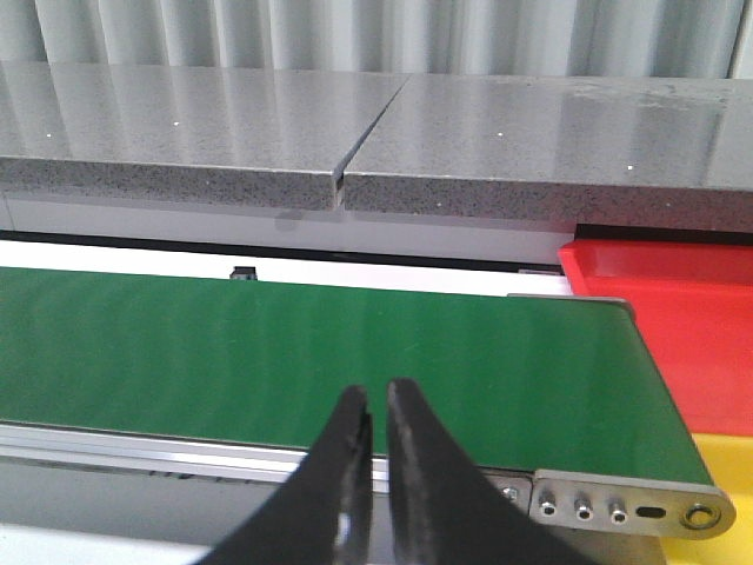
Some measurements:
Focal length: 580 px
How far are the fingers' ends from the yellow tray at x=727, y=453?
288 millimeters
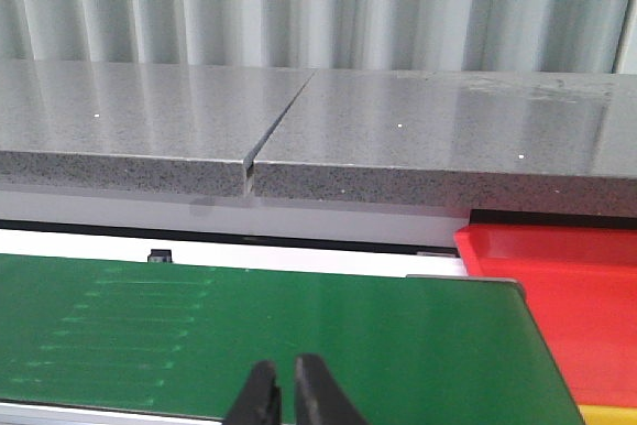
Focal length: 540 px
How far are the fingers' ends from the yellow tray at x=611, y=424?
288 millimeters
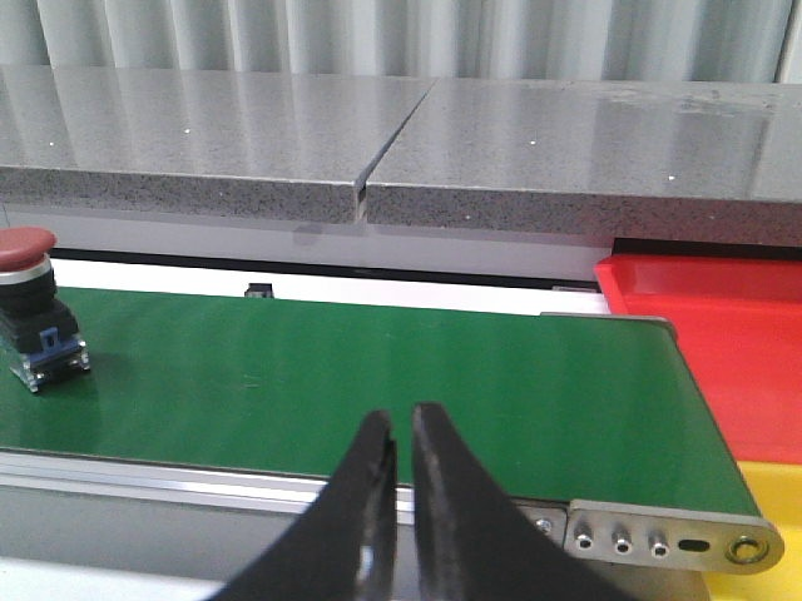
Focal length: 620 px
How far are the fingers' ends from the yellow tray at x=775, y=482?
286 millimeters
